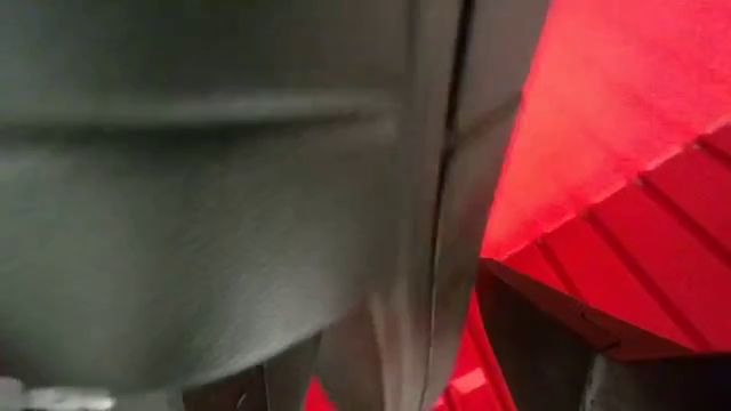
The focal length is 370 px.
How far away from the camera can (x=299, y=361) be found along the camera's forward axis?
0.260ft

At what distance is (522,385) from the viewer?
82mm

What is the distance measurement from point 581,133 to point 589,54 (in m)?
0.04

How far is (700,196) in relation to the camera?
190 millimetres

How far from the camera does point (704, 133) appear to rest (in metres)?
0.20

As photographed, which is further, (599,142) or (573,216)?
(573,216)

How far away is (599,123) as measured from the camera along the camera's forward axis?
0.19 m

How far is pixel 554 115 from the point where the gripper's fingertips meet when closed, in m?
0.13

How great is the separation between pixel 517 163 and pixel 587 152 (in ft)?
0.13

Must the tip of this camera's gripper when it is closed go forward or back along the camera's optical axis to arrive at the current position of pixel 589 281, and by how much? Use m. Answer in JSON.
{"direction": "forward", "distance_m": 0.100}

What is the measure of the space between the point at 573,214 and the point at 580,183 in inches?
0.91

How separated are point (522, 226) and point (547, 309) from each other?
0.575ft

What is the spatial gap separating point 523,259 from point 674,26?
5.62 inches

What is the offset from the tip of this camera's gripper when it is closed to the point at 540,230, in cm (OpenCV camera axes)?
(10.2, -0.4, 13.0)

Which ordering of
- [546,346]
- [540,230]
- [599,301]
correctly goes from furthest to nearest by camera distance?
[540,230]
[599,301]
[546,346]

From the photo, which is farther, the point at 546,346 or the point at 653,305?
the point at 653,305

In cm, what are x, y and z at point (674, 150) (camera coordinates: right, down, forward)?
(17.2, -3.2, 20.5)

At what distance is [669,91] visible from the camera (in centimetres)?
18.1

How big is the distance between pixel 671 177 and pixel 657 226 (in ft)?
0.10

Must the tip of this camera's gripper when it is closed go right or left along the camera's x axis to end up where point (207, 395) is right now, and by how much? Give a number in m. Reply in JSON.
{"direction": "left", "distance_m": 0.030}

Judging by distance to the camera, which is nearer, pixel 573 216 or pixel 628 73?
pixel 628 73

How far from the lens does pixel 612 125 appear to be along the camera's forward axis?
19.0 cm

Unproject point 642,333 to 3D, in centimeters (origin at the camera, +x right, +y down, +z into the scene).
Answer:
(4.8, 2.2, 6.3)

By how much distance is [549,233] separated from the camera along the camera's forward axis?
0.777 feet

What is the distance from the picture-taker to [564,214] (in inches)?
9.11

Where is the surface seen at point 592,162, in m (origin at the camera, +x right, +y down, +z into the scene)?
(0.127, -0.025, 0.208)

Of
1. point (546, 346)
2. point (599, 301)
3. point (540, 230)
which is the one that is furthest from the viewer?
point (540, 230)
